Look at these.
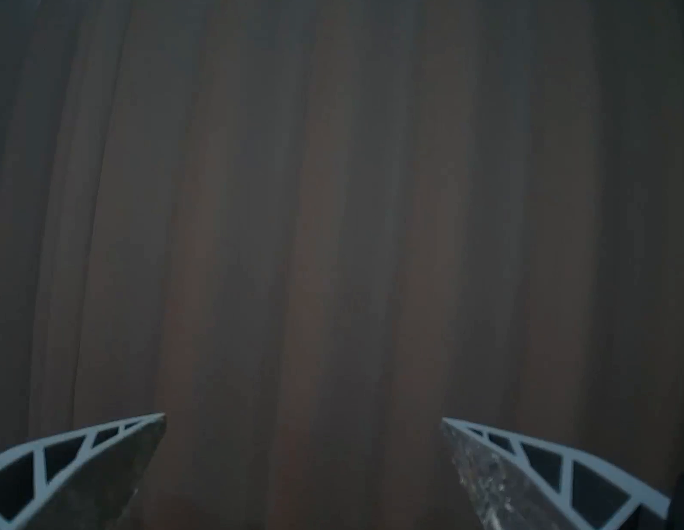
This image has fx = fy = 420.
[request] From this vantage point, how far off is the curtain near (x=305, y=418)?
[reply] 780 mm
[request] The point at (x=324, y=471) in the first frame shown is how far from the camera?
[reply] 766 mm
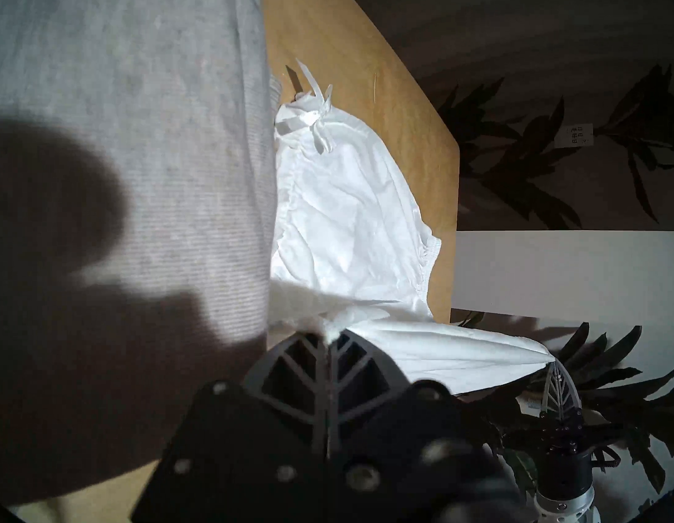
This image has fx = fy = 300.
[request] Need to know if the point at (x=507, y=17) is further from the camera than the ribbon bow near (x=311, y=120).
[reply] Yes
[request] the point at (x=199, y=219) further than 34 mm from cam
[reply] Yes
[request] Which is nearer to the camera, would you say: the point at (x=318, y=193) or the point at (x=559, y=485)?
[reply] The point at (x=318, y=193)
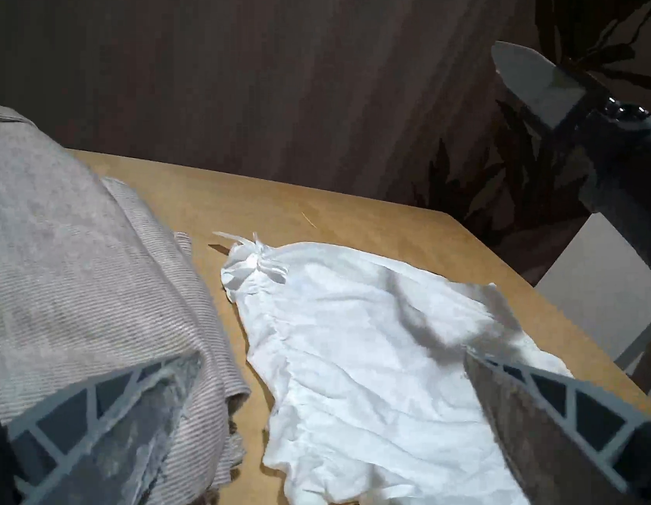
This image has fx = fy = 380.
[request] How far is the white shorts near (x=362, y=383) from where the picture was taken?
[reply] 235 mm
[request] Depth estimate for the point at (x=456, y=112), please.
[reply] 1216 mm
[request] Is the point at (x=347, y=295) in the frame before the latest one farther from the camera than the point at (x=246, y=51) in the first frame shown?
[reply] No
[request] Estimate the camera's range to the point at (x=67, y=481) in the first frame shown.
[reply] 65 mm
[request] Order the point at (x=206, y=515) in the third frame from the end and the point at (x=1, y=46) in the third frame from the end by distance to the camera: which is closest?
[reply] The point at (x=206, y=515) in the third frame from the end
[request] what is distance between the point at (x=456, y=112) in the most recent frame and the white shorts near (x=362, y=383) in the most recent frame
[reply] 1196 mm
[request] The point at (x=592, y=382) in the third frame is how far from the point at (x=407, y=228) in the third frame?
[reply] 291 mm
